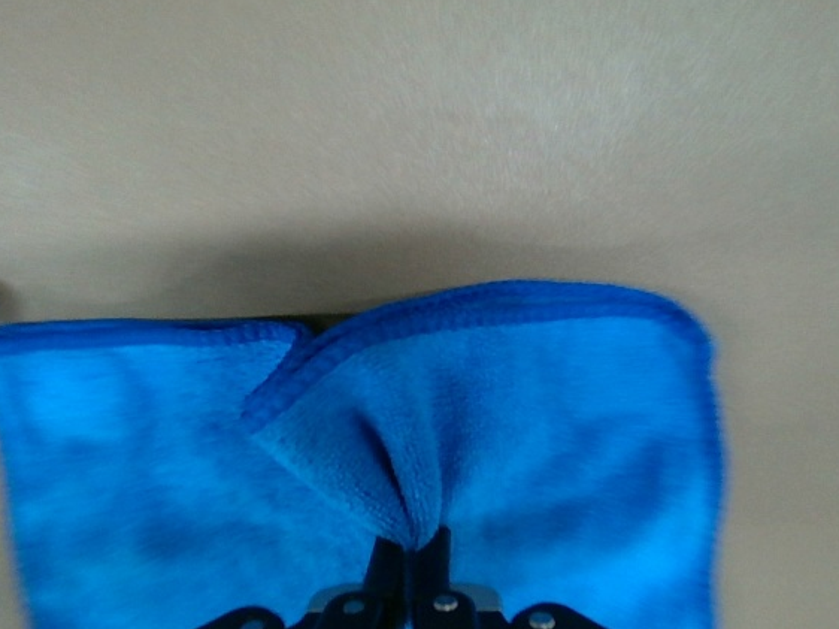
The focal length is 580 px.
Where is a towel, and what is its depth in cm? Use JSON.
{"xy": [203, 471], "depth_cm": 18.0}
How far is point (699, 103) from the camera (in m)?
0.158
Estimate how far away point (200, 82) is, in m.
0.157
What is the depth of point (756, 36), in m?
0.153
